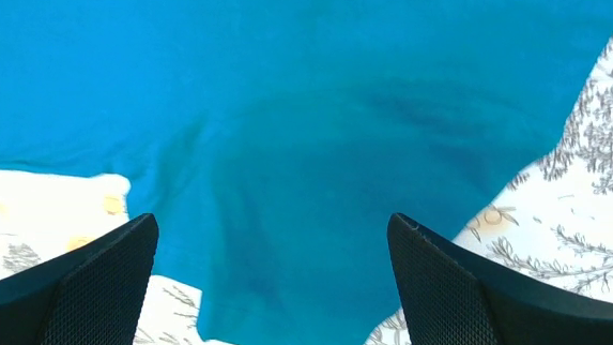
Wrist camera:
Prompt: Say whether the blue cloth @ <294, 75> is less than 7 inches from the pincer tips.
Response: yes

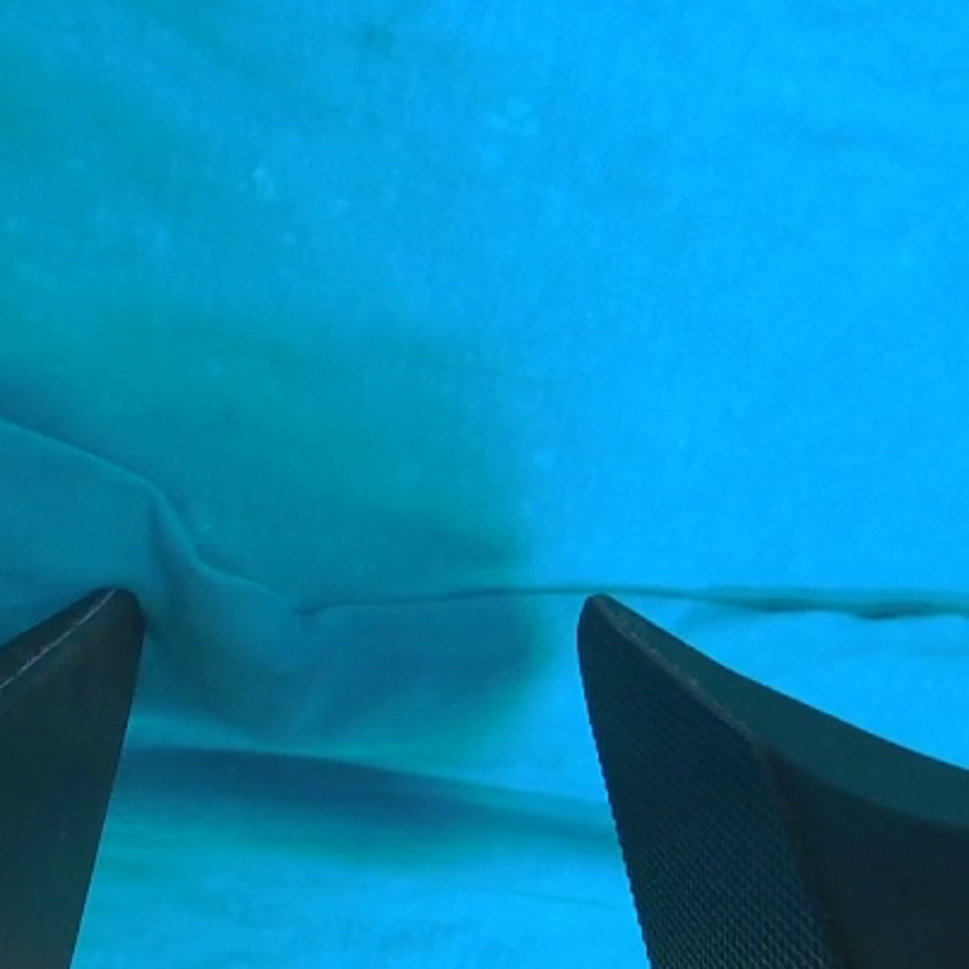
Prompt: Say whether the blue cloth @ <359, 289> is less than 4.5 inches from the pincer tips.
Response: yes

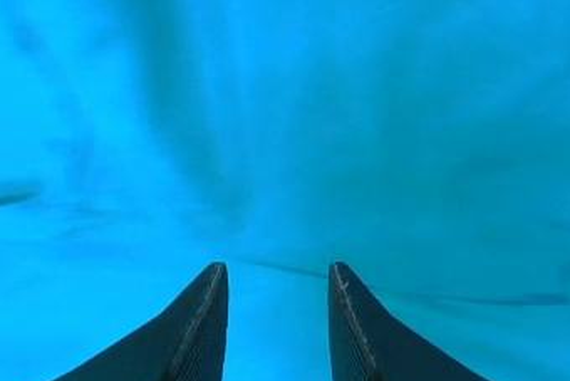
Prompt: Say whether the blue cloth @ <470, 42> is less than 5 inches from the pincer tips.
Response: yes

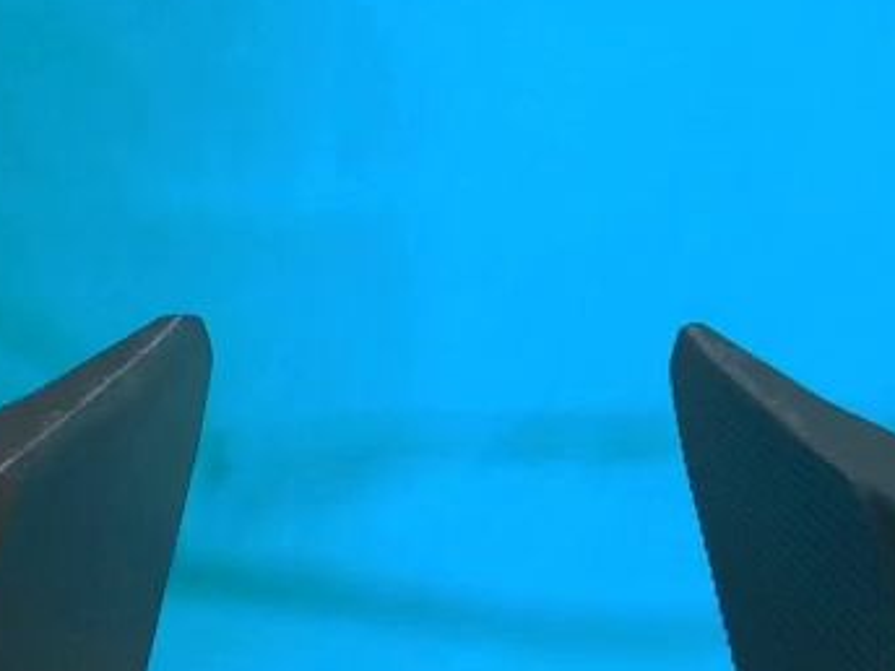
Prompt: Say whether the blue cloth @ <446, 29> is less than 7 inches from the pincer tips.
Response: yes

